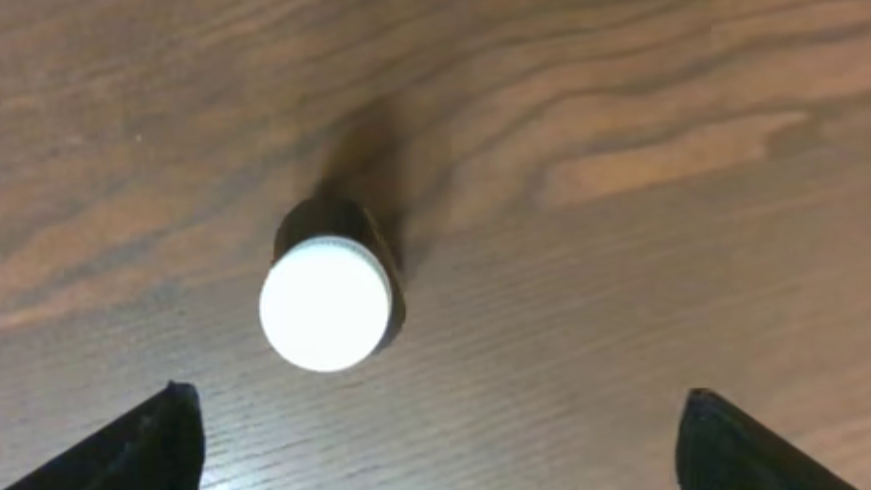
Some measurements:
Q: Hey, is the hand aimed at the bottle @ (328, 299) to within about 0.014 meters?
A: No.
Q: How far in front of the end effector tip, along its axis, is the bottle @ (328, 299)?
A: 0.055 meters.
